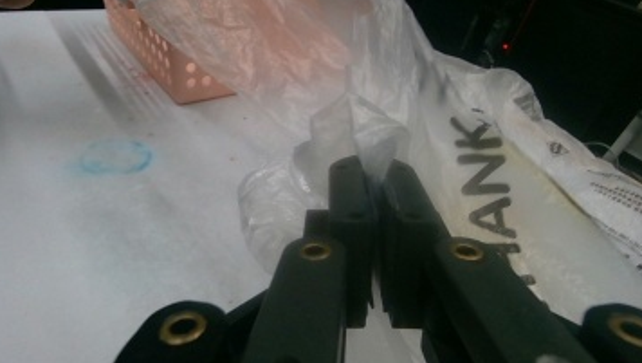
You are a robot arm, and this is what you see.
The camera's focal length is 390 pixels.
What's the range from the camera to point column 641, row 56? The distance between the camera and point column 641, row 56 comes out to 132.9 centimetres.
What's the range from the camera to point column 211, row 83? The distance between the camera and point column 211, row 83 comes out to 37.2 centimetres.
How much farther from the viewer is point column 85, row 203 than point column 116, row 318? From the camera, point column 85, row 203 is more distant than point column 116, row 318 by 5.4 centimetres.
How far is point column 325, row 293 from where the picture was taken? By my estimate, point column 325, row 293 is 6.1 centimetres from the camera.
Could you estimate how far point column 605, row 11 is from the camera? The z-distance from the camera to point column 605, row 11 is 90.8 centimetres.
